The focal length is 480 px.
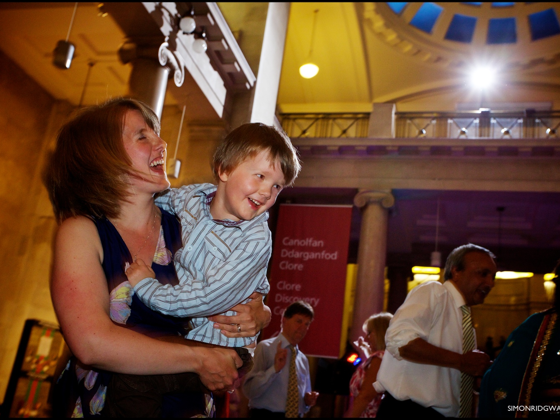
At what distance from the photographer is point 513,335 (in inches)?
105

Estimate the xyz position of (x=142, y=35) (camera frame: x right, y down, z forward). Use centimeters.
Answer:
(-179, -228, 638)

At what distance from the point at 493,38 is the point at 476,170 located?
705 cm

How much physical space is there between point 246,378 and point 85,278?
3.82 meters

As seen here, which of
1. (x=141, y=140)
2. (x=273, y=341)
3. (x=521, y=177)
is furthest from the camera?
(x=521, y=177)

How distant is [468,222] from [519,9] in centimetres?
678

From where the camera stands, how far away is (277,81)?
9.63m

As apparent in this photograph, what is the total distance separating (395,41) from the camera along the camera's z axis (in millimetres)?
14797

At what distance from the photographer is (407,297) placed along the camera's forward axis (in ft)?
10.9

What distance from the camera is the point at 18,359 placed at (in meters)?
8.28

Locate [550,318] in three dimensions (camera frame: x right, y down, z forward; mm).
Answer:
(1458, 587, 2574)

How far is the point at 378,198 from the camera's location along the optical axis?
11261 millimetres

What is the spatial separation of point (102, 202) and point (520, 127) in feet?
43.4

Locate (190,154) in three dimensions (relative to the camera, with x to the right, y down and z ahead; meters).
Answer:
(-1.60, -0.99, 8.71)

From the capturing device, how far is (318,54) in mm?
14786

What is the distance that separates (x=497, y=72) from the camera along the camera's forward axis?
15342 millimetres

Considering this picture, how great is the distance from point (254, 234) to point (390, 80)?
15.2m

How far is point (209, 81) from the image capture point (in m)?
7.71

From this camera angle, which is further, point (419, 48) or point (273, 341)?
point (419, 48)

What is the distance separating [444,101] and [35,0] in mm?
12759

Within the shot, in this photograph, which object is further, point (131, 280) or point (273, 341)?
point (273, 341)

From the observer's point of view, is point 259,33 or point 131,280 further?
point 259,33

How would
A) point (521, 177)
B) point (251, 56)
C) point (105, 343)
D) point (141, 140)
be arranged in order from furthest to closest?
point (521, 177), point (251, 56), point (141, 140), point (105, 343)
